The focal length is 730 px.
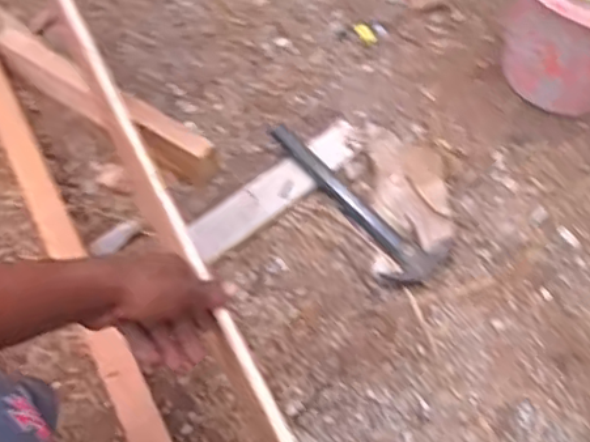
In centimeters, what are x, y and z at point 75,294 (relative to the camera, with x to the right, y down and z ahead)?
(-15.3, 5.2, 51.2)

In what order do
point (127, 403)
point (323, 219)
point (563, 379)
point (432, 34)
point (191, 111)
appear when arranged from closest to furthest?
point (127, 403) → point (563, 379) → point (323, 219) → point (191, 111) → point (432, 34)

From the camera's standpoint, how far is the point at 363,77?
3.852 ft

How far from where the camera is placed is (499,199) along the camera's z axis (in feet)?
3.28

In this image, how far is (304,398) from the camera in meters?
0.82

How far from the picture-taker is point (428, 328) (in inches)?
34.14

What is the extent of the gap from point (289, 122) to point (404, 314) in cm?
36.9

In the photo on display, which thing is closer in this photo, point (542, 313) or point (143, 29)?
point (542, 313)

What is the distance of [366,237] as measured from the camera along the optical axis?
958mm

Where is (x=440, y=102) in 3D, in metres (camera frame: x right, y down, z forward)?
(0.227, -0.184, 1.142)

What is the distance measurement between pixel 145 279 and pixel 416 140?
0.61m

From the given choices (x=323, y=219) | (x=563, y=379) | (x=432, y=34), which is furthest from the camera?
(x=432, y=34)

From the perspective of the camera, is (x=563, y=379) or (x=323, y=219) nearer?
(x=563, y=379)

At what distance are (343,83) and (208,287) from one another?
25.05 inches

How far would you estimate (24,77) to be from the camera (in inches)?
44.75

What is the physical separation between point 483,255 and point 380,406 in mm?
255

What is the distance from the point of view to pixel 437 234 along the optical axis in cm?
95.4

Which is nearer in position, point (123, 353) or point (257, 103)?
point (123, 353)

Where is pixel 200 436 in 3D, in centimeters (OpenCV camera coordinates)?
(-10.3, 23.7, 79.3)

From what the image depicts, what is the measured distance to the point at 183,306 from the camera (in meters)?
0.60

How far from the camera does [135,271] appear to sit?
1.795 feet

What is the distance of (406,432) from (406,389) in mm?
52

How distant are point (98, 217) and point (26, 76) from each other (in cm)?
29.8
